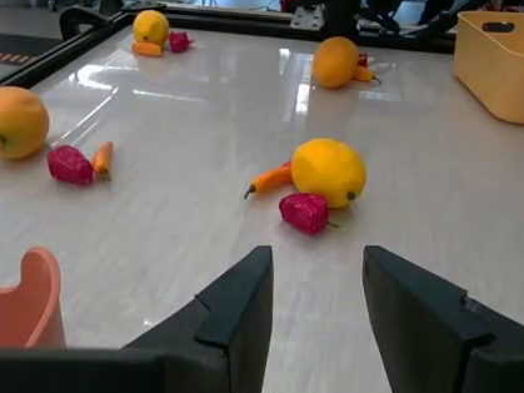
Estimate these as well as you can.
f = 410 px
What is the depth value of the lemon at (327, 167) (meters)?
Its depth is about 0.301m.

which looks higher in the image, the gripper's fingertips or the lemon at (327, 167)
The lemon at (327, 167) is higher in the image.

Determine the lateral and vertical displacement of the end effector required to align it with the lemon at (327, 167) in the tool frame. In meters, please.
Shift 0.022m to the right and 0.024m down.

